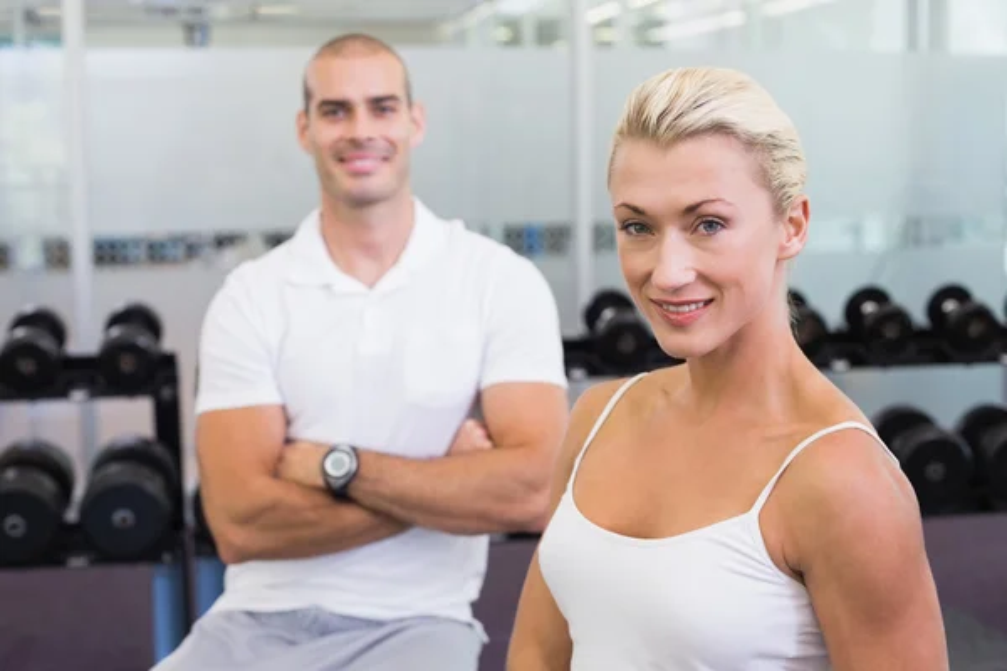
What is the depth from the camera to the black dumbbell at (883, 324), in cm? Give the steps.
Opposite edges: (853, 292), (898, 357)
Physical size parallel to the image plane ≈ 23.1 cm
Apparent size = √((898 - 853)² + (357 - 292)²) = 79 px
Focal length ≈ 1340 px
Depth = focal length × physical size / apparent size = 1340 × 23.1 / 79 = 391.8 cm
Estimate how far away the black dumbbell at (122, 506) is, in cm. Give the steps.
Opposite edges: (128, 437), (128, 560)
Physical size parallel to the image plane ≈ 27.9 cm
Apparent size = 560 - 437 = 123 px
Depth = focal length × physical size / apparent size = 1340 × 27.9 / 123 = 304.0 cm
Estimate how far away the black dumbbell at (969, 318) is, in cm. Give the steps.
Opposite edges: (959, 284), (959, 360)
Physical size parallel to the image plane ≈ 21.9 cm
Apparent size = 360 - 284 = 76 px
Depth = focal length × physical size / apparent size = 1340 × 21.9 / 76 = 386.1 cm
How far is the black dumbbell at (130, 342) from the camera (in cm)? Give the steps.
Opposite edges: (140, 303), (120, 392)
Physical size parallel to the image plane ≈ 23.2 cm
Apparent size = √((140 - 120)² + (392 - 303)²) = 91 px
Depth = focal length × physical size / apparent size = 1340 × 23.2 / 91 = 341.6 cm
